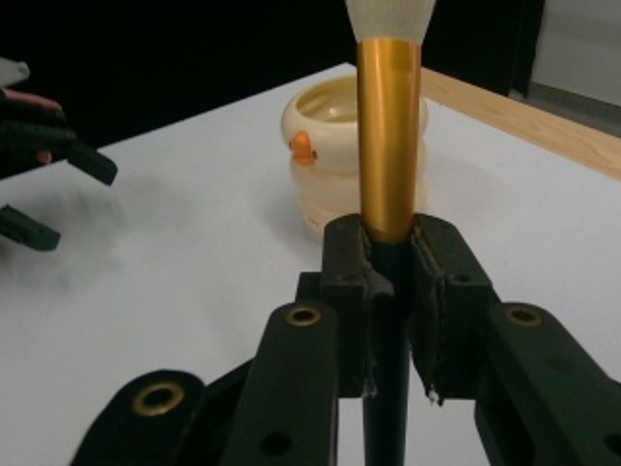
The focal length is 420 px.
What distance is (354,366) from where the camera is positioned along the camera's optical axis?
0.074 meters

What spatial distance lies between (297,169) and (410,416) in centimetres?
16.9

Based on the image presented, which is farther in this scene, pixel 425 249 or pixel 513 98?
pixel 513 98

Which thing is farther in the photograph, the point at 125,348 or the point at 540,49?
the point at 540,49

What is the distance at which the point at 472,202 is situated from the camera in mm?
332

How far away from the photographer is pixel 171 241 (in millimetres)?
360

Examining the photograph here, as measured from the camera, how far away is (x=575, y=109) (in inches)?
61.09

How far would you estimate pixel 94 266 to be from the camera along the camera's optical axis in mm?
353

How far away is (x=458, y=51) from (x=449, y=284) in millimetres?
1406

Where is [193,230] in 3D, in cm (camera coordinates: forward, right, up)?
(36.8, -9.9, 0.2)

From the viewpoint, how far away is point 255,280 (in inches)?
12.18

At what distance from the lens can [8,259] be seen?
37.7 centimetres

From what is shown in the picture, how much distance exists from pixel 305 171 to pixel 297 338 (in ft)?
0.750

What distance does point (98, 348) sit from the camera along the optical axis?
0.947ft

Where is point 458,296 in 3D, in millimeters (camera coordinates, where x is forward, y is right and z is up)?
(70, 25, -11)

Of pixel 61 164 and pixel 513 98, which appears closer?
pixel 61 164

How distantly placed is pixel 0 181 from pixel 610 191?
1.945ft

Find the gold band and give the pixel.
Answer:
(387, 136)
